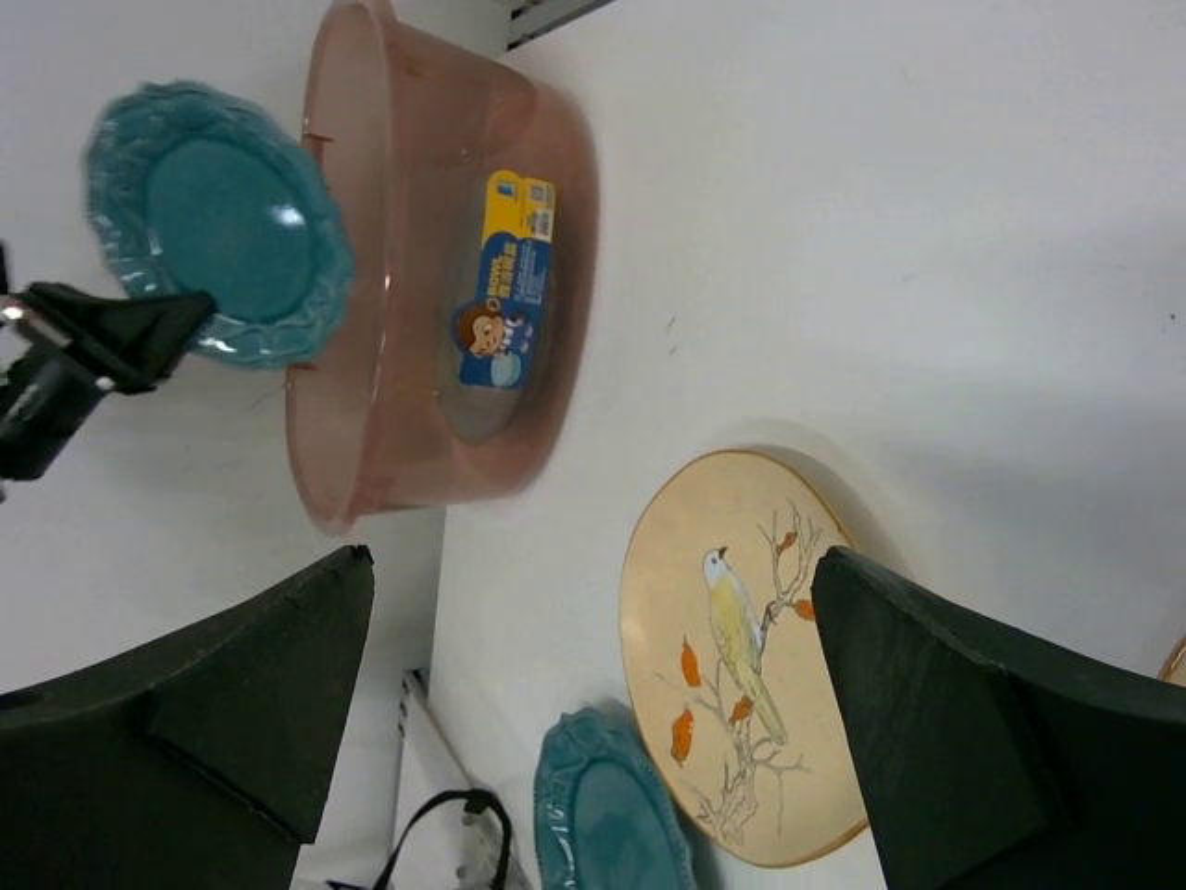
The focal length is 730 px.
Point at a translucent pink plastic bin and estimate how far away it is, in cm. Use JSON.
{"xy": [414, 119], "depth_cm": 43.3}
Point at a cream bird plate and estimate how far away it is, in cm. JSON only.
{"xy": [727, 672], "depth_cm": 39.3}
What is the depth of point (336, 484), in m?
0.627
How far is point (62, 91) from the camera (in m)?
0.611
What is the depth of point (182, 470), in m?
0.735
